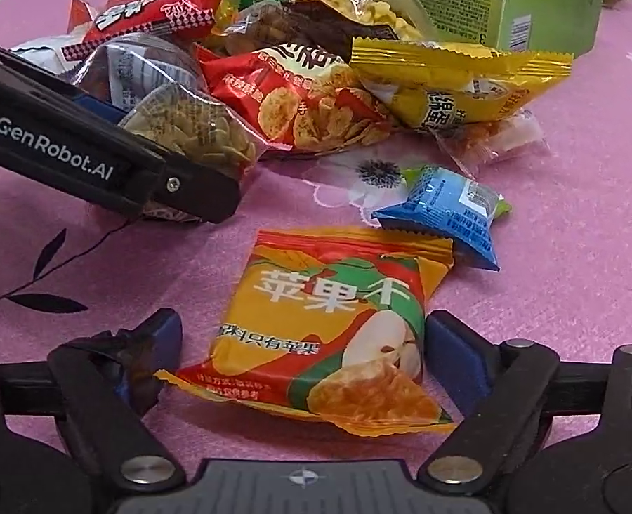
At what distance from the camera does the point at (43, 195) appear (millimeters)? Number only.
217
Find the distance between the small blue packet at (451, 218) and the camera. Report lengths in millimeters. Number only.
172
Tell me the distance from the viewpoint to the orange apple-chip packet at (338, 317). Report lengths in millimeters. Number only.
127
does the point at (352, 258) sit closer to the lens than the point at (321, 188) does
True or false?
true
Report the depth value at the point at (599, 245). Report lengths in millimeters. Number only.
197
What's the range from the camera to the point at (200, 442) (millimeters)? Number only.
135
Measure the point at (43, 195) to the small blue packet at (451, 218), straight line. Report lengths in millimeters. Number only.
177
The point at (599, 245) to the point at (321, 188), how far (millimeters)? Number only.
122
